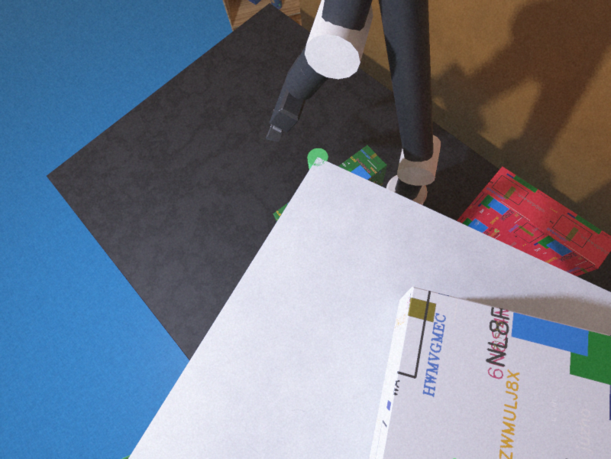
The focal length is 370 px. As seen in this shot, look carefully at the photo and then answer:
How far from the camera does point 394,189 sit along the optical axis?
2.701 feet

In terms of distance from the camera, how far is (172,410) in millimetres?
297

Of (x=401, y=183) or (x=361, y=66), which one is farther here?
(x=361, y=66)

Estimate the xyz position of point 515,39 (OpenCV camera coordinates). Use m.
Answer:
(0.420, -0.381, 0.739)

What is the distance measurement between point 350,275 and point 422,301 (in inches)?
3.24

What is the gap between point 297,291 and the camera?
0.320m

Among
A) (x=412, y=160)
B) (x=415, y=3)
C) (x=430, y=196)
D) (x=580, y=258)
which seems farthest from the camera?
(x=430, y=196)

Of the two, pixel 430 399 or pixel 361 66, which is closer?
pixel 430 399

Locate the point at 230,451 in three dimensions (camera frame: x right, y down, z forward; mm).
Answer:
(-58, 170, 283)

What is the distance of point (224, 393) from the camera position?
297mm

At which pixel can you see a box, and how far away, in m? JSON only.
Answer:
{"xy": [536, 225], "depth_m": 0.536}

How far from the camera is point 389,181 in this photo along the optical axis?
0.834 meters

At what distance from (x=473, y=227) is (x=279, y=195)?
433 mm

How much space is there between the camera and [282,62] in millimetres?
1017

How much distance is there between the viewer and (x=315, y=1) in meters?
1.130

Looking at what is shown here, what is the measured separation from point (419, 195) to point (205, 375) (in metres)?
0.640

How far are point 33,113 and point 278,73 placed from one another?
1535mm

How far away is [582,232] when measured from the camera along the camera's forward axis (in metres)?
0.526
